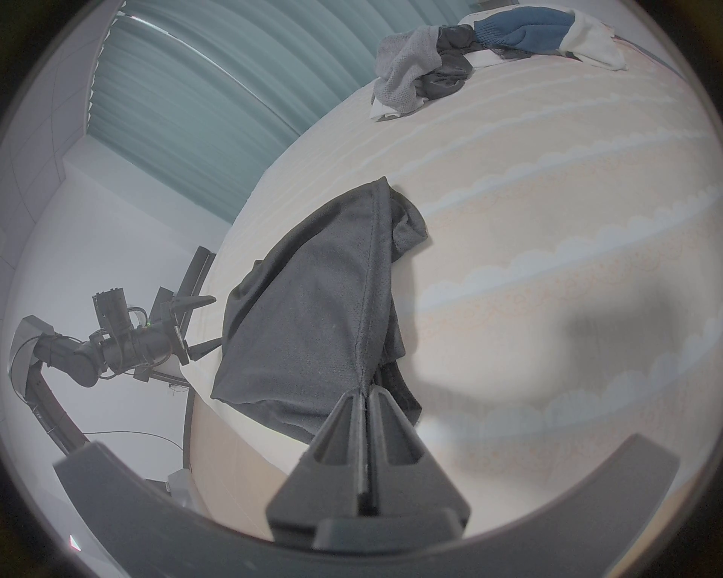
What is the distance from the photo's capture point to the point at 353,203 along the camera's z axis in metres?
0.181

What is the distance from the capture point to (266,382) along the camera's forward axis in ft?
0.514

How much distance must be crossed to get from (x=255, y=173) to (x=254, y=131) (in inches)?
17.22

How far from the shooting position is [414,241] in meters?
0.135

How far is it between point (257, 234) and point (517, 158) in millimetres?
532

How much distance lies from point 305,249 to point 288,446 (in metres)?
0.190

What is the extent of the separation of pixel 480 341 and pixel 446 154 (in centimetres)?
17.6

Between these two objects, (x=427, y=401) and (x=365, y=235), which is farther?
(x=365, y=235)

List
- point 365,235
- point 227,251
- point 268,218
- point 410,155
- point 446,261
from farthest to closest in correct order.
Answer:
point 227,251, point 268,218, point 410,155, point 365,235, point 446,261

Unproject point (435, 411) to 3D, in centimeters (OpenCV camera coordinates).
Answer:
(3.9, 6.4, 8.9)

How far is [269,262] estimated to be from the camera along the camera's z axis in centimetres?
21.7

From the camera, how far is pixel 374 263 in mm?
131

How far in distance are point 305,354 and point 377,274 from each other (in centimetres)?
8.1

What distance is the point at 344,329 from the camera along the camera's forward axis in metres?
0.131

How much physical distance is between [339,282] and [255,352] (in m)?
0.124

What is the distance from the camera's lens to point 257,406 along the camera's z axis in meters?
0.167

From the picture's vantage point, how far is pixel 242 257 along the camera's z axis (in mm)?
470

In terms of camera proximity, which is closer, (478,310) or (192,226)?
(478,310)

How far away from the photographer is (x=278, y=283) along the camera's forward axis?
0.689 ft

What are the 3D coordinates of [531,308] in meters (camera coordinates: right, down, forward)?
(0.086, 0.009, 0.080)

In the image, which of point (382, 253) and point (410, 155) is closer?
point (382, 253)

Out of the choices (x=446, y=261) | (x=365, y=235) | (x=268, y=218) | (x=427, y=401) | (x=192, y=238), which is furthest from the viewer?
(x=192, y=238)

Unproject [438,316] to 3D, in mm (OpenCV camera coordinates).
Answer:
(46, 16, 111)
